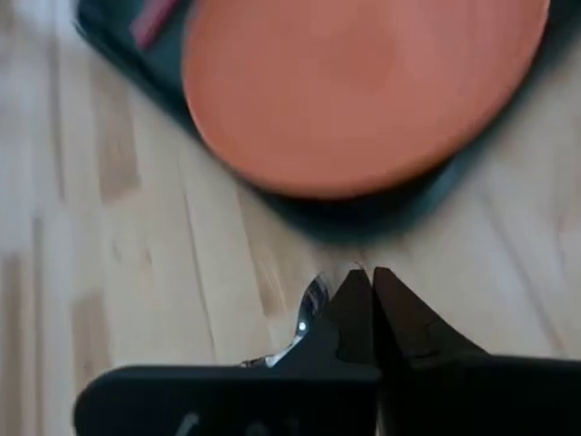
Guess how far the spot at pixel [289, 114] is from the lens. Approximately 29.7 cm.
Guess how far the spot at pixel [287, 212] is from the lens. Approximately 26.9 cm.
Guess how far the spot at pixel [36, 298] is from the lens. Approximately 37.6 cm.
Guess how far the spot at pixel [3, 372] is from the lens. Approximately 36.9 cm.
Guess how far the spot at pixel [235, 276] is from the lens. Approximately 29.4 cm.
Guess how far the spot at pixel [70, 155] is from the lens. Approximately 41.2 cm.
